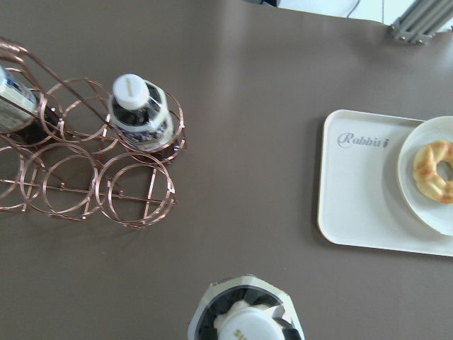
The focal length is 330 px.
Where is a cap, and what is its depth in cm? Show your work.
Position in the image: (131, 92)
Endpoints: (122, 75), (140, 108)
Span in the image = sqrt((140 - 122)**2 + (108 - 75)**2) = 38 px
Actual span ~ 3.4 cm
Depth = focal length * actual span / span in the image = 330 * 3.4 / 38 = 29.5 cm
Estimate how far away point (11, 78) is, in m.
0.36
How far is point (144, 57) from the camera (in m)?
0.55
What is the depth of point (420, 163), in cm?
52.2
